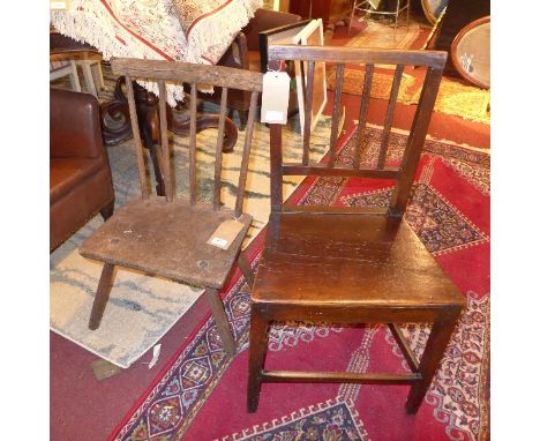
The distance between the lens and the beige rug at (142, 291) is 174cm.
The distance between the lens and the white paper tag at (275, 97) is 127cm.
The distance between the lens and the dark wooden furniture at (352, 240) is 137cm.
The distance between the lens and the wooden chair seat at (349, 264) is 130cm.
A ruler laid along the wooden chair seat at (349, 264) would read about 44cm.
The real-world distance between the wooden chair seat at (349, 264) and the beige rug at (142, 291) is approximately 74cm.
